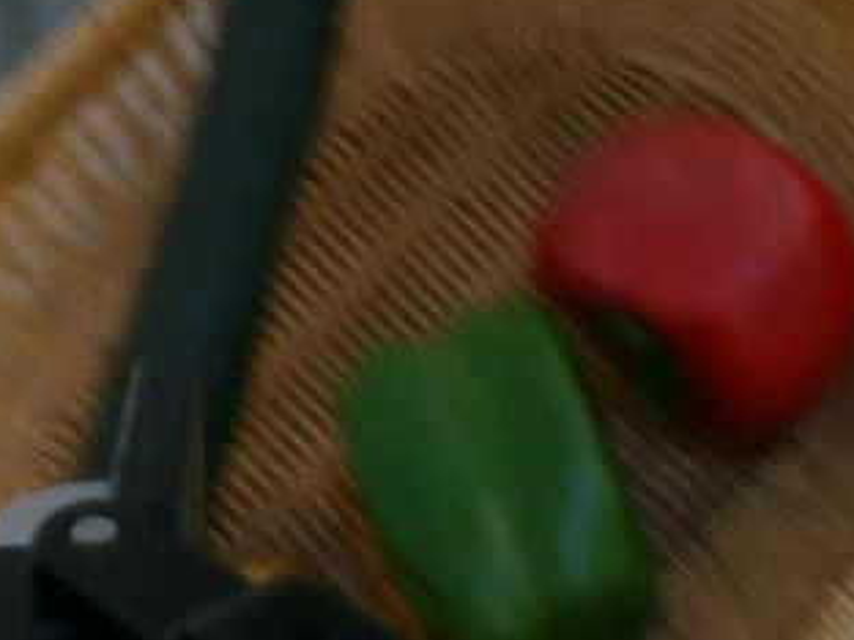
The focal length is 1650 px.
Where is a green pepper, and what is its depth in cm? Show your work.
Pixel: (499, 485)
Edges: (380, 543), (608, 451)
Size in the image = sqrt((608 - 380)^2 + (543 - 451)^2) = 246 px
Physical size ≈ 6.1 cm
Depth = focal length * physical size / size in the image = 1650 * 6.1 / 246 = 40.9 cm
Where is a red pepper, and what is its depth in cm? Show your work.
Pixel: (707, 263)
Edges: (583, 156), (841, 364)
Size in the image = sqrt((841 - 583)^2 + (364 - 156)^2) = 331 px
Physical size ≈ 8.3 cm
Depth = focal length * physical size / size in the image = 1650 * 8.3 / 331 = 41.4 cm
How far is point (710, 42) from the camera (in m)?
0.502
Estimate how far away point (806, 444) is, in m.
0.437
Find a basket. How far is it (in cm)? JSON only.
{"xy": [9, 283], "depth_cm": 51.0}
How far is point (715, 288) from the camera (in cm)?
41.7
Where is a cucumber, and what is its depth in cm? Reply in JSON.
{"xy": [253, 116], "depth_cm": 47.9}
